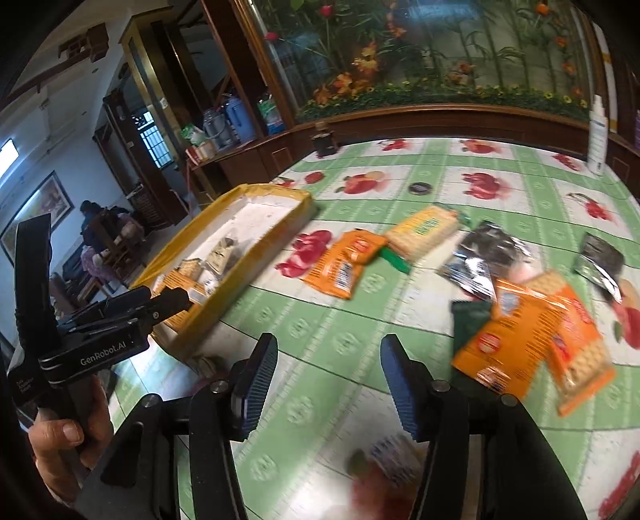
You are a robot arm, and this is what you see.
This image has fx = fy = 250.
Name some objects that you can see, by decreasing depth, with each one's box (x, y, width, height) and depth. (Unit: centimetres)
1. blue plastic jug: [225, 96, 31, 47], 130.1 cm
2. orange snack packet: [335, 229, 52, 36], 24.6 cm
3. orange snack packet: [302, 242, 62, 57], 24.1 cm
4. yellow cracker packet: [384, 205, 76, 59], 23.7 cm
5. silver foil packet: [439, 221, 93, 80], 18.3 cm
6. dark green packet: [450, 300, 46, 102], 17.0 cm
7. orange snack packet: [452, 280, 114, 120], 12.3 cm

